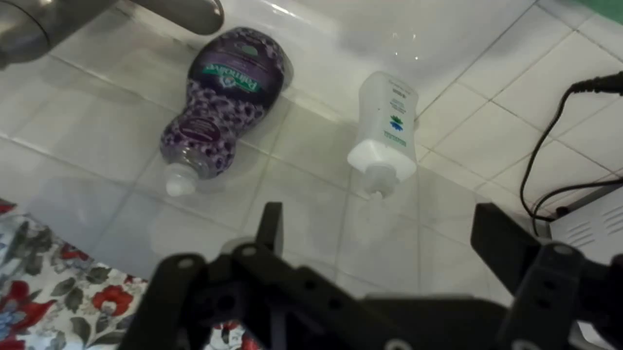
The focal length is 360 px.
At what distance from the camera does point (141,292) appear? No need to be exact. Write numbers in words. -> Twenty-six centimetres.
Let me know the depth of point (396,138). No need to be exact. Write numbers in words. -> Thirty-eight centimetres.
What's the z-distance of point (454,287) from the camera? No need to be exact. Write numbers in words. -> Forty-five centimetres.
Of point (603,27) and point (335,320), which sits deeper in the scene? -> Point (603,27).
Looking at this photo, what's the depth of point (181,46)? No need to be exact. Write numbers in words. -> Forty-eight centimetres.
